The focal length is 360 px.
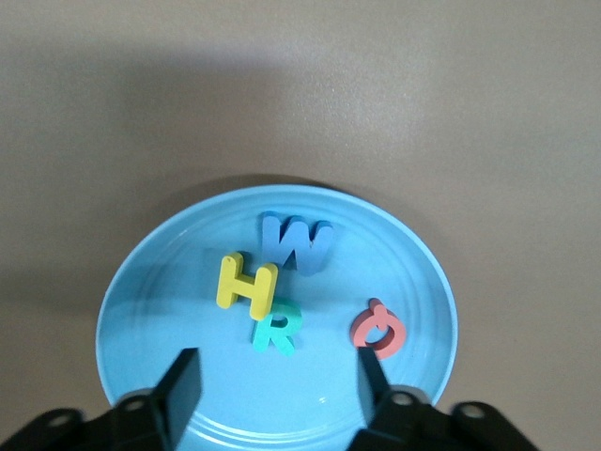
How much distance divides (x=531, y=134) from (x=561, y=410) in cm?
20.2

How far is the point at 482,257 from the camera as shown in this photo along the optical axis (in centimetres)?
21.6

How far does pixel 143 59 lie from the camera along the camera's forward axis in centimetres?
17.0

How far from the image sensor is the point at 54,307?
203 mm

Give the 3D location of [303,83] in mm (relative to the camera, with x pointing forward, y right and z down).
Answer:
(179, 1, -71)

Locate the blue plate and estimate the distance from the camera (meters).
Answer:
[142, 283], 0.188 meters

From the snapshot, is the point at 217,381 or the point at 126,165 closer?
the point at 126,165

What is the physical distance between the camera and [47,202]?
0.608 ft

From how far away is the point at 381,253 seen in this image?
203mm

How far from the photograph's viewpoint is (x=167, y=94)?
0.175 metres

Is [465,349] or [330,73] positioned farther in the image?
[465,349]

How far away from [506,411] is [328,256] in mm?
181

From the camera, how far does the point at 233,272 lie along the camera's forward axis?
191 millimetres

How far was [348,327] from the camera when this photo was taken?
0.718ft

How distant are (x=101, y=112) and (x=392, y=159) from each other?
0.148 meters

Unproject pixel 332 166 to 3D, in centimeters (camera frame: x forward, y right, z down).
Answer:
(19.2, 1.6, -3.2)

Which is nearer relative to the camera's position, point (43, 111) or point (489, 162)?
point (43, 111)

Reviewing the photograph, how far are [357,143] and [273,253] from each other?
72 millimetres
